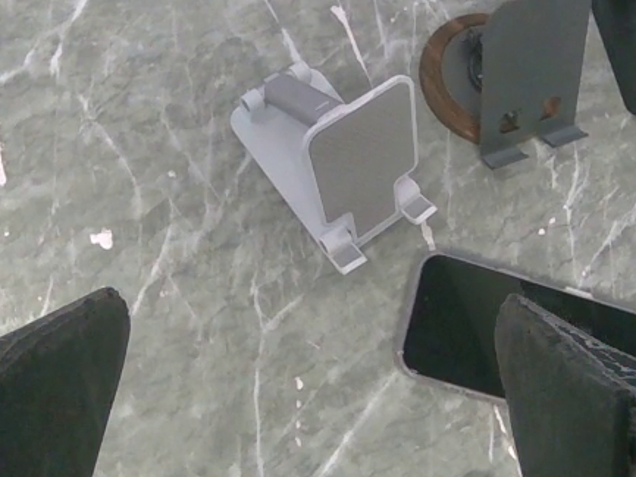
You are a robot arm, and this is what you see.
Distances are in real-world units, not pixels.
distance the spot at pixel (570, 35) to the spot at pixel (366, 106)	14.4cm
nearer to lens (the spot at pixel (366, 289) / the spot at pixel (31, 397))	the spot at pixel (31, 397)
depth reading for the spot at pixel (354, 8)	41.4cm
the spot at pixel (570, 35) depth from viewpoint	35.2cm
